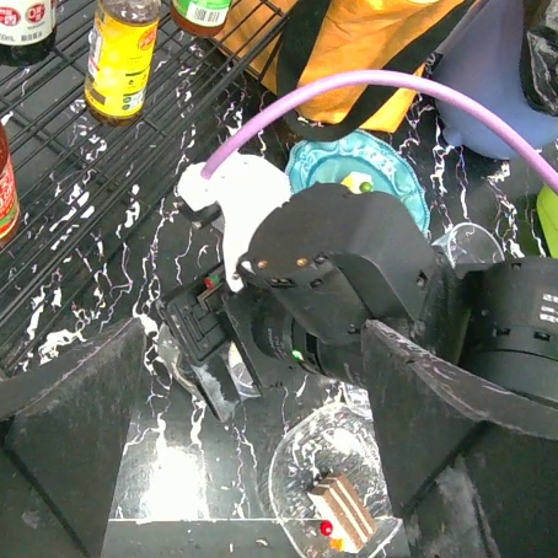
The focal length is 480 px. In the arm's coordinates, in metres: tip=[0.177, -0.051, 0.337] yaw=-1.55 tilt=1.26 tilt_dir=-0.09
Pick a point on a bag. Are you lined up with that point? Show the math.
Bag: at (352, 22)
Spot straight below the gripper: (126, 412)
Error right in the picture ≈ 0.139 m
Error up in the picture ≈ 0.329 m
Picture right, in the arm's axes = (cos(yaw), sin(yaw)) = (cos(-1.55), sin(-1.55)) = (0.021, -1.000)
Picture up, in the arm's axes = (-sin(yaw), cos(yaw)) = (1.000, 0.021)
Move = error right × picture right + error up × picture up = 0.139 × (0.021, -1.000) + 0.329 × (1.000, 0.021) = (0.332, -0.132) m
New position = tip + move = (0.177, -0.051) + (0.332, -0.132) = (0.509, -0.183) m
Length of the move = √(0.332² + (-0.132)²) = 0.357 m
Lined up (within 0.02 m)? 0.357 ≥ 0.02, so no
